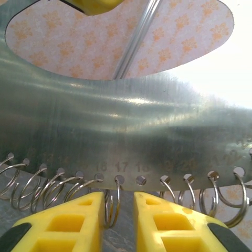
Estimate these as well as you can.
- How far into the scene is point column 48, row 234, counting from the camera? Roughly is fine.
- 6 centimeters
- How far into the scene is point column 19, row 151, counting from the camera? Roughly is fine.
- 11 centimeters
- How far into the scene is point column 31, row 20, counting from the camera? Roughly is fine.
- 56 centimeters
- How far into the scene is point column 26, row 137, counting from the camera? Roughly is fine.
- 11 centimeters
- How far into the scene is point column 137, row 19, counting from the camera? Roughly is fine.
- 79 centimeters
